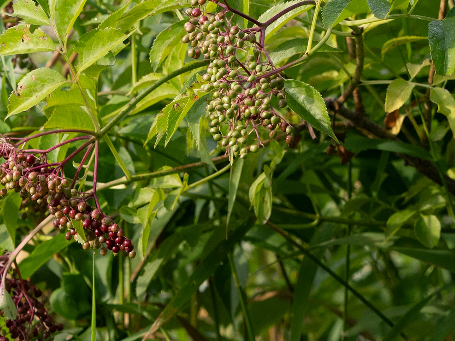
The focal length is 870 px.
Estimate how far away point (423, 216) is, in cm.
89.9
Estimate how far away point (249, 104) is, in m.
0.661
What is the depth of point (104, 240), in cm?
73.1
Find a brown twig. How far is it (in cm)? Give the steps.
Pixel: (358, 67)
Endpoints: (341, 105), (361, 28)
Size in the image = sqrt((361 - 341)^2 + (105 - 28)^2) = 80 px
True size ≈ 6.7 cm
Distance from the camera = focal length * true size / size in the image = 870 * 6.7 / 80 = 72.9 cm
